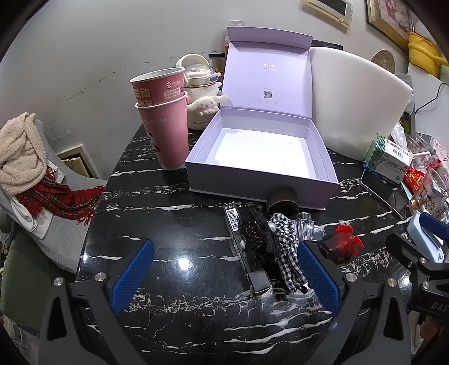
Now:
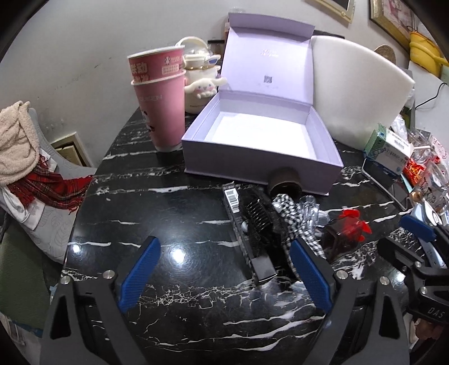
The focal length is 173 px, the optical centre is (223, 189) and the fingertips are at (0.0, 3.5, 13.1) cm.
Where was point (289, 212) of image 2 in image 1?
[283, 231]
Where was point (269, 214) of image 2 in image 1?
[264, 234]
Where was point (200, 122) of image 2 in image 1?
[202, 143]
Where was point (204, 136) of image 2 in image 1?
[206, 157]
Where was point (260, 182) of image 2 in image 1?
[259, 200]
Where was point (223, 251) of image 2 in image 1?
[225, 265]
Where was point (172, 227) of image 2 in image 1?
[178, 243]
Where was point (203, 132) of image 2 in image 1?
[205, 152]
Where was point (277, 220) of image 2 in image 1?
[271, 240]
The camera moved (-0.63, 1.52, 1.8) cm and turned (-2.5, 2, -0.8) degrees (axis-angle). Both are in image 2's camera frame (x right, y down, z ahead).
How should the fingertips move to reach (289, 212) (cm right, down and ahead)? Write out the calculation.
In image 1: (283, 231)
Lens distortion: small
With the camera's turn undone = (283, 231) rotated by (2.5, -2, 0.8) degrees = (275, 223)
Disparity in x = 275 − 289 = -14 px
Pixels from centre = 275 − 223 = 52 px
Depth = (focal length × move right − pixels from centre × move ahead) / disparity = (173 × (-0.63) − 52 × 1.8) / (-14) = (-108.99 − 93.6) / (-14) = -202.59 / (-14) = 14.5 cm
Right of the camera ≈ 5.9 cm
Down from the camera ≈ 2.0 cm
From the fingertips = (right, down, depth) − fingertips = (5.9, 2.0, 14.5) − (0.0, 3.5, 13.1) = (5.9, -1.5, 1.4) cm
If I closed now, would that point be between the fingertips? no
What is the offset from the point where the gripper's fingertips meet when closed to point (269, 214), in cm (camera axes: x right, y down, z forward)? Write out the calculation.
In image 1: (264, 234)
Lens distortion: small
With the camera's turn undone = (264, 234) rotated by (2.5, -2, 0.8) degrees = (257, 226)
Disparity in x = 257 − 269 = -12 px
Pixels from centre = 257 − 223 = 34 px
Depth = (focal length × move right − pixels from centre × move ahead) / disparity = (173 × (-0.63) − 34 × 1.8) / (-12) = (-108.99 − 61.2) / (-12) = -170.19 / (-12) = 14.2 cm
Right of the camera = (x − centre x) × depth / focal length = (269 − 223) × 14.2 / 173 = 3.8 cm
Down from the camera = (y − centre y) × depth / focal length = (214 − 189) × 14.2 / 173 = 2.1 cm
From the fingertips = (right, down, depth) − fingertips = (3.8, 2.1, 14.2) − (0.0, 3.5, 13.1) = (3.8, -1.4, 1.1) cm
If I closed now, would that point be between the fingertips? maybe
